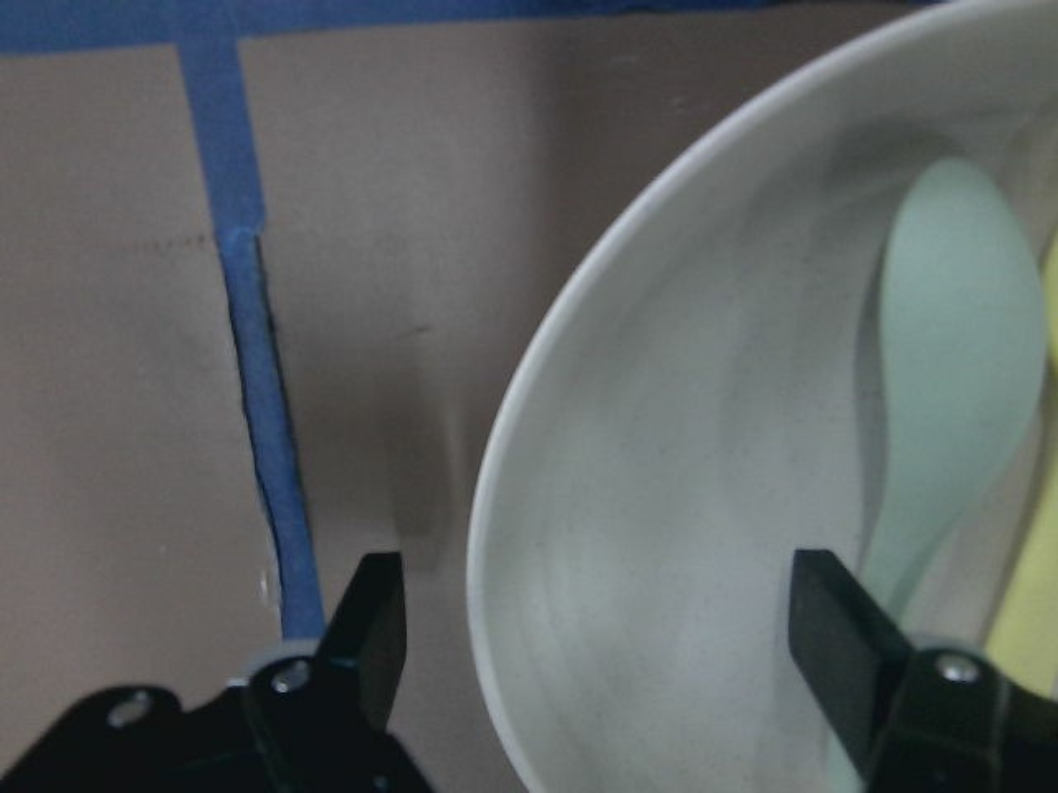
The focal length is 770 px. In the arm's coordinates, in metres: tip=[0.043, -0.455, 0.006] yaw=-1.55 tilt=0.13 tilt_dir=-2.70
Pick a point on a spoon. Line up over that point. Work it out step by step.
Spoon: at (1022, 640)
Where the gripper would land: (594, 561)
Error right in the picture ≈ 0.093 m
Error up in the picture ≈ -0.019 m
Picture right, in the arm's axes = (cos(yaw), sin(yaw)) = (cos(-1.55), sin(-1.55)) = (0.021, -1.000)
Picture up, in the arm's axes = (-sin(yaw), cos(yaw)) = (1.000, 0.021)
Move = error right × picture right + error up × picture up = 0.093 × (0.021, -1.000) + (-0.019) × (1.000, 0.021) = (-0.017, -0.093) m
New position = tip + move = (0.043, -0.455) + (-0.017, -0.093) = (0.026, -0.548) m
Length of the move = √((-0.017)² + (-0.093)²) = 0.095 m
Lined up already (within 0.02 m)? 0.095 ≥ 0.02, so no
